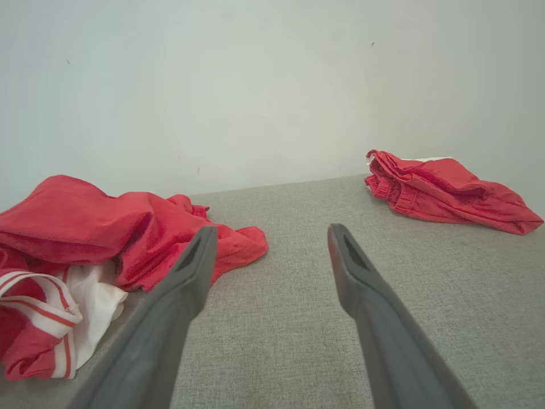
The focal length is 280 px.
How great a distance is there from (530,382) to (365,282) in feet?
0.579

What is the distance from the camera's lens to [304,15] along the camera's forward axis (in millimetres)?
514

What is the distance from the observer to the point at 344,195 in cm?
39.7

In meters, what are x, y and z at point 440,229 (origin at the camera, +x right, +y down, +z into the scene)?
(0.185, 0.027, 0.295)

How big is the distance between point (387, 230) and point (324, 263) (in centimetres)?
9.1

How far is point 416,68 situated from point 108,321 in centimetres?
64.1

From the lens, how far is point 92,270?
235mm

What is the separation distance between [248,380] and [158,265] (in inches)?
4.80

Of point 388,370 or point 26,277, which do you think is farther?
point 26,277

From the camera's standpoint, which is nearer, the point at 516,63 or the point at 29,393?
the point at 29,393

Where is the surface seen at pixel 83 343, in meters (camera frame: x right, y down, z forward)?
(-0.145, 0.107, 0.206)

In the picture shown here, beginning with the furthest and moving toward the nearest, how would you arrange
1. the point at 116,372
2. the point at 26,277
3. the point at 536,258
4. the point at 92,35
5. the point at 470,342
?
the point at 92,35, the point at 536,258, the point at 26,277, the point at 470,342, the point at 116,372

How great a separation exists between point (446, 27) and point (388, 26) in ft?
0.368

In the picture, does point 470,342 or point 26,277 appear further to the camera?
point 26,277

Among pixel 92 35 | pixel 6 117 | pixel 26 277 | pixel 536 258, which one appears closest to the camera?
pixel 26 277

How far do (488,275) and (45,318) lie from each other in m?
0.358

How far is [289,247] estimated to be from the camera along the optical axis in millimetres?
294

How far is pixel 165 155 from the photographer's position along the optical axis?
2.001ft

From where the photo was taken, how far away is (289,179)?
633mm

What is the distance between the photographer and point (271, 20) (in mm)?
517

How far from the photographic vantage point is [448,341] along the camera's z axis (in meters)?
0.183

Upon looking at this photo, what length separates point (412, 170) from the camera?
0.322 meters

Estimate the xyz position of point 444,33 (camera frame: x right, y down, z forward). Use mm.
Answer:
(326, -324, 524)
